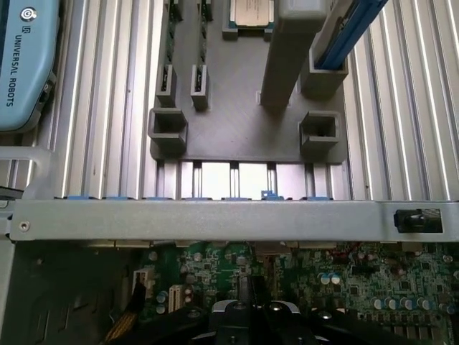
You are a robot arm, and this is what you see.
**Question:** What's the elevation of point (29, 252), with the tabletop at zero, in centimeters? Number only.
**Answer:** 15.4

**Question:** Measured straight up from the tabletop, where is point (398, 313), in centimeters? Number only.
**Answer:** 2.1

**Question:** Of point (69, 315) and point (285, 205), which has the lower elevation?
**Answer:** point (69, 315)

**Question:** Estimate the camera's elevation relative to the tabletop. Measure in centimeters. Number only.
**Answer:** 28.7

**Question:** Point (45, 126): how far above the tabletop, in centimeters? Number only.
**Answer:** 0.0

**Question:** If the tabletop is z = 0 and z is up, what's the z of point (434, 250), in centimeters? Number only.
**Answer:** 2.2

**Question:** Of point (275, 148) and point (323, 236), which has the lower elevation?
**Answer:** point (275, 148)

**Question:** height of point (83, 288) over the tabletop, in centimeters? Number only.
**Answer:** 10.1

